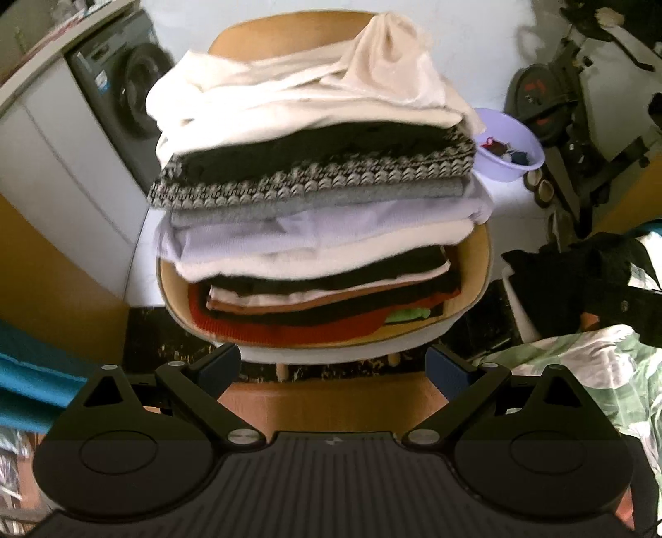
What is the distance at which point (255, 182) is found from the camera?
11.65 inches

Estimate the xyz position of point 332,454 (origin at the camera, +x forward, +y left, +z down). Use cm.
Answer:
(5.6, 0.0, 3.7)

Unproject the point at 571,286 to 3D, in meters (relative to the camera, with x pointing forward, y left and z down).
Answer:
(0.440, -0.433, 0.019)

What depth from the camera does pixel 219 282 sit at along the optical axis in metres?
0.34

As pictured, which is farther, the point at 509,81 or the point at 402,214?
the point at 509,81

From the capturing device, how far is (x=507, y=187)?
1.29 m

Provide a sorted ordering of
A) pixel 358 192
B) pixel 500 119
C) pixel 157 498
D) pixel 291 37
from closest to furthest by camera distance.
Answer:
pixel 157 498
pixel 358 192
pixel 291 37
pixel 500 119

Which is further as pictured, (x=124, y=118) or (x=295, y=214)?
(x=124, y=118)

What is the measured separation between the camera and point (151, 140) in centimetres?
109.4

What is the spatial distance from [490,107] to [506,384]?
1.99 metres

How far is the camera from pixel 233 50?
1.434 feet

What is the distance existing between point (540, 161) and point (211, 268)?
152.2cm

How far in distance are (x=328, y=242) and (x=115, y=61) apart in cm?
118.5

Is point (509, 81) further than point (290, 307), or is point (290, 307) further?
point (509, 81)

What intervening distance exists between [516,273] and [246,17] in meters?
1.48

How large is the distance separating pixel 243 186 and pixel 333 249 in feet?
0.37

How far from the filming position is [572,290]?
438 millimetres

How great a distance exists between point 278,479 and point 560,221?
1576 millimetres

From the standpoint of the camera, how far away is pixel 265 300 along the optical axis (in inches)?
13.75

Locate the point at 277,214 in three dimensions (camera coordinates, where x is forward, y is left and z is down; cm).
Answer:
(30.2, 5.6, -6.2)

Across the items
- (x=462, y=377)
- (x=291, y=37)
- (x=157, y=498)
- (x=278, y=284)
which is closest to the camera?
(x=157, y=498)

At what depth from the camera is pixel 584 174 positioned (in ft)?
3.38

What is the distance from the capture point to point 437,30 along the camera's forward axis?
1.10m
